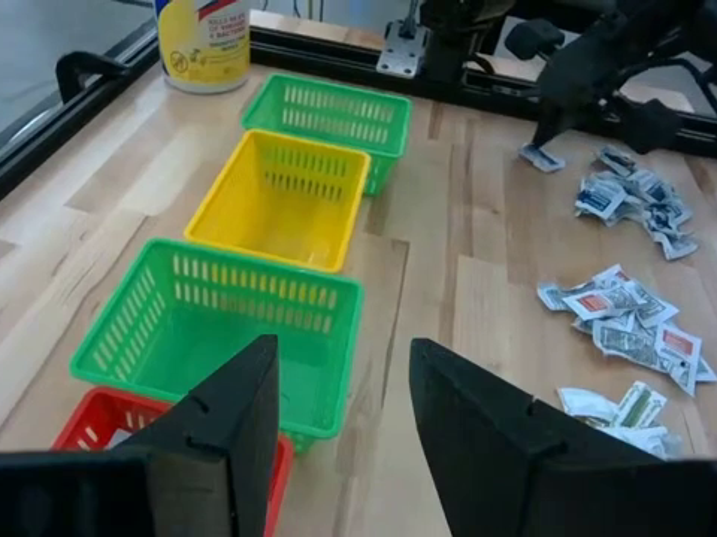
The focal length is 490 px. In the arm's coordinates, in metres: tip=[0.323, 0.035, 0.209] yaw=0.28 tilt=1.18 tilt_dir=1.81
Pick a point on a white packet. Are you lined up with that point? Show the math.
White packet: at (641, 403)
Spot straight below the gripper: below the image
Offset right in the image ≈ 0.233 m
Offset up in the image ≈ 0.110 m
Image right, in the arm's axes = (cos(yaw), sin(yaw)) = (cos(0.28), sin(0.28)) = (0.961, 0.276)
Image up, in the arm's axes = (-sin(yaw), cos(yaw)) = (-0.276, 0.961)
Move = offset right × image right + offset up × image up = 0.233 × (0.961, 0.276) + 0.110 × (-0.276, 0.961) = (0.194, 0.170) m
Target = tip + move = (0.323, 0.035) + (0.194, 0.170) = (0.517, 0.205) m
Distance to move = √(0.194² + 0.170²) = 0.258 m
Lined up (within 0.02 m)? 0.258 ≥ 0.02, so no
